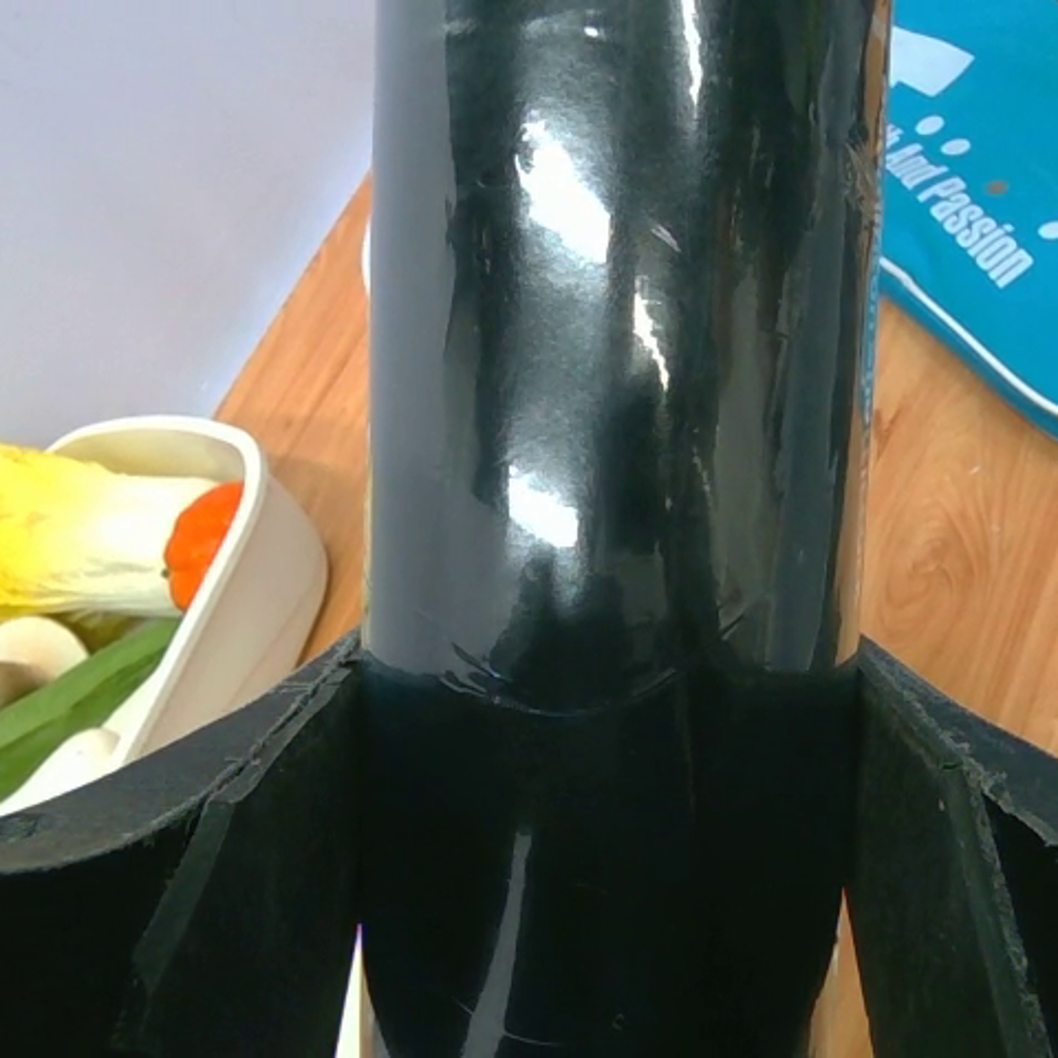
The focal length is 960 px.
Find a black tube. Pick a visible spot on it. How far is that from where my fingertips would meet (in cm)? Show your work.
Where the fingertips would meet: at (610, 650), depth ≈ 14.9 cm
Black tube: at (631, 142), depth ≈ 9.5 cm
Forward = object depth − fingertip depth = 9.5 − 14.9 = -5.4 cm
Right of the fingertips ≈ 0.3 cm
Down from the fingertips ≈ -5.7 cm
Distance = √(forward² + right² + down²) = √((-5.4)² + 0.3² + (-5.7)²) = 7.9 cm
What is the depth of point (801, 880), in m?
0.12
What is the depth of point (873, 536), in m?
0.36
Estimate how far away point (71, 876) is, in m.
0.06
